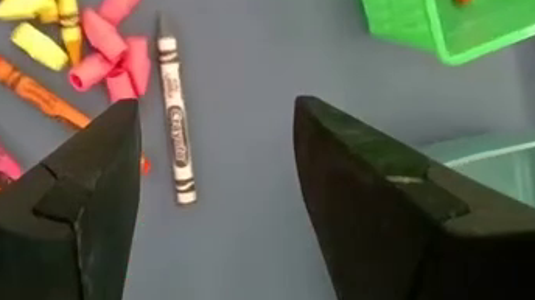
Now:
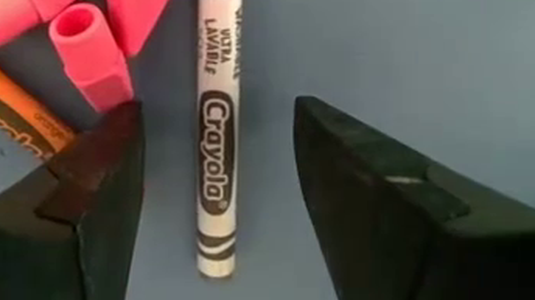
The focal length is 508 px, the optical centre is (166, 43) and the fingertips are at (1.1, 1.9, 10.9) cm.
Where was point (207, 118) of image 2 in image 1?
[172, 119]
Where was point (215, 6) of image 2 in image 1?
[168, 68]
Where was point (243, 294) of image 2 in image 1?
[204, 214]
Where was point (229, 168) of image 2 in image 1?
[185, 142]
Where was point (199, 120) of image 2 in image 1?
[168, 120]
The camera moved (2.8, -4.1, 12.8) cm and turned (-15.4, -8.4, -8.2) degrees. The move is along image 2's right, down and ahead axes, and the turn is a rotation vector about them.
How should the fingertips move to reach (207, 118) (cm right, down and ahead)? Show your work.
Same point in image 1: (172, 119)
Lens distortion: small
Corrected for the turn = (172, 119) rotated by (15.4, 8.4, 8.2) degrees = (246, -13)
Shift in y = -13 − 118 = -131 px
Pixels from centre = -13 − 43 = -56 px
Depth = (focal length × move down − pixels from centre × move ahead) / shift = (508 × (-4.1) − (-56) × 12.8) / (-131) = (-2082.8 − (-716.8)) / (-131) = -1366 / (-131) = 10.4 cm
Right of the camera = (x − centre x) × depth / focal length = (207 − 166) × 10.4 / 508 = 0.8 cm
Down from the camera = (y − centre y) × depth / focal length = (118 − 43) × 10.4 / 508 = 1.5 cm
Offset = (right, down, depth) − fingertips = (0.8, 1.5, 10.4) − (1.1, 1.9, 10.9) = (-0.3, -0.4, -0.5) cm
Would the fingertips close on that exact spot? yes
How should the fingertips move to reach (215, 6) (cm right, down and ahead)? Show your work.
Same point in image 1: (168, 68)
Lens distortion: small
Corrected for the turn = (168, 68) rotated by (15.4, 8.4, 8.2) degrees = (251, -65)
Shift in y = -65 − 6 = -71 px
Pixels from centre = -65 − 43 = -108 px
Depth = (focal length × move down − pixels from centre × move ahead) / shift = (508 × (-4.1) − (-108) × 12.8) / (-71) = (-2082.8 − (-1382.4)) / (-71) = -700.4 / (-71) = 9.9 cm
Right of the camera = (x − centre x) × depth / focal length = (215 − 166) × 9.9 / 508 = 1.0 cm
Down from the camera = (y − centre y) × depth / focal length = (6 − 43) × 9.9 / 508 = -0.7 cm
Offset = (right, down, depth) − fingertips = (1.0, -0.7, 9.9) − (1.1, 1.9, 10.9) = (-0.1, -2.6, -1.0) cm
Would the fingertips close on that exact spot? no
